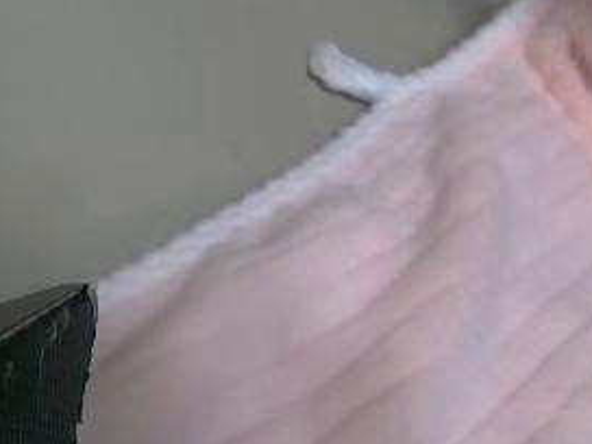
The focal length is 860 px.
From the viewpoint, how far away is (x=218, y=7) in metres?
0.31

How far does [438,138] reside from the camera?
30.0 cm

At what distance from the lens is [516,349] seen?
0.819ft

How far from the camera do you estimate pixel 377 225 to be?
0.26m

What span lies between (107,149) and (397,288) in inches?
3.68

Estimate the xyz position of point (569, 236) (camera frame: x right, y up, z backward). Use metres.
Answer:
(0.091, -0.005, -0.286)

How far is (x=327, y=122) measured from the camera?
0.960ft

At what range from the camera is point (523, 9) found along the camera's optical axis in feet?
1.16

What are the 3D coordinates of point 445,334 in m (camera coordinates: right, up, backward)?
(0.042, -0.032, -0.245)

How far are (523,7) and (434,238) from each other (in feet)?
0.45

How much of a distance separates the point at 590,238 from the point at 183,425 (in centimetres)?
15.9

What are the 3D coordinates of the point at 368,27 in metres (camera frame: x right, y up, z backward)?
(0.028, 0.075, -0.336)

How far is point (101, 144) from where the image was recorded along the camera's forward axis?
0.25 meters

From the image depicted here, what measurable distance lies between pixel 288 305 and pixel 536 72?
159 millimetres

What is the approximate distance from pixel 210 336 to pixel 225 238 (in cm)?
3.3

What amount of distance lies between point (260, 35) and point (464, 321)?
12.8cm

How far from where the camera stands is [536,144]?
310mm

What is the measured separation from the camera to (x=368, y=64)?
321 millimetres
